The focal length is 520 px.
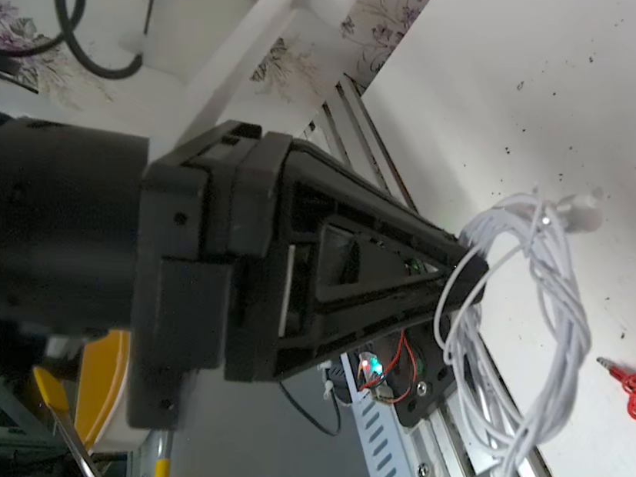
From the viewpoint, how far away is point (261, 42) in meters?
0.14

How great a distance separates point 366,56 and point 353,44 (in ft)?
0.07

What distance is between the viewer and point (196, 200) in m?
0.13

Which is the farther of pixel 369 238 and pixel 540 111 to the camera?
pixel 540 111

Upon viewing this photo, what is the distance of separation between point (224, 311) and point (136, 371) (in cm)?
2.5

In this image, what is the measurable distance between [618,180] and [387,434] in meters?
0.24

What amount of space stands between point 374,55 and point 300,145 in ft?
1.65

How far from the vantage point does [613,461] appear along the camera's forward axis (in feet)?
0.83

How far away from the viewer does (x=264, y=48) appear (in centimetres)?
14.5

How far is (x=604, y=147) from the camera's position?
1.007 ft

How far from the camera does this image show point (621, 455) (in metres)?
0.25

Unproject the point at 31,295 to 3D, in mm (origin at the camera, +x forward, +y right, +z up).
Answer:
(162, -75, -14)

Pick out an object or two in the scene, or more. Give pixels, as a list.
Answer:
- white earphones (534, 319)

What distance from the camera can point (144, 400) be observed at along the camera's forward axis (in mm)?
138

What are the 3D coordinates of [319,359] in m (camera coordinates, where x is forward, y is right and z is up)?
(0.167, 0.002, -0.035)

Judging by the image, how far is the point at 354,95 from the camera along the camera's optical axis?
0.60 m

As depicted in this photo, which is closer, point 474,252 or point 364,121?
point 474,252

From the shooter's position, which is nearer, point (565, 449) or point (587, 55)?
point (565, 449)
